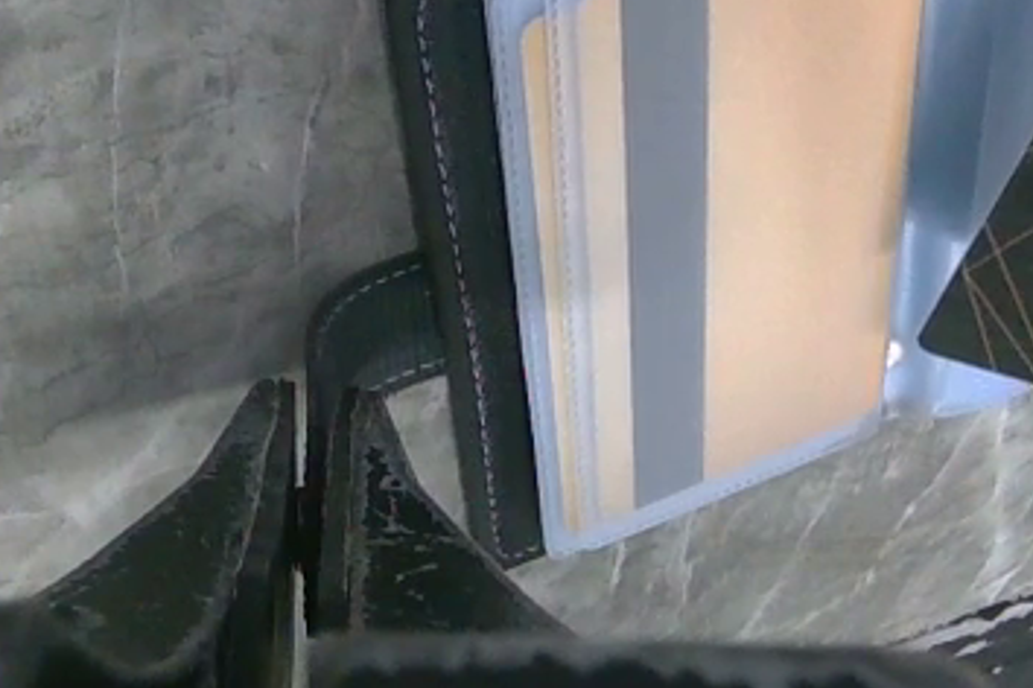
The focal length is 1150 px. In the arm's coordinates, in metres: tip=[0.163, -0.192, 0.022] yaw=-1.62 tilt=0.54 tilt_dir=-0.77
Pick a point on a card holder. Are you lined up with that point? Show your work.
Card holder: pixel (465, 135)
Going straight down, the gripper lands at: (352, 374)
Error right in the picture: about 0.013 m
Error up in the picture: about 0.036 m
Picture right, in the arm's axes = (cos(yaw), sin(yaw)) = (cos(-1.62), sin(-1.62)) = (-0.049, -0.999)
Picture up, in the arm's axes = (-sin(yaw), cos(yaw)) = (0.999, -0.049)
Move = error right * picture right + error up * picture up = 0.013 * (-0.049, -0.999) + 0.036 * (0.999, -0.049) = (0.035, -0.015) m
Goal = tip + move = (0.163, -0.192) + (0.035, -0.015) = (0.198, -0.207) m
Length of the move = sqrt(0.035^2 + (-0.015)^2) = 0.038 m
Lined up (within 0.02 m)? 0.038 >= 0.02, so no
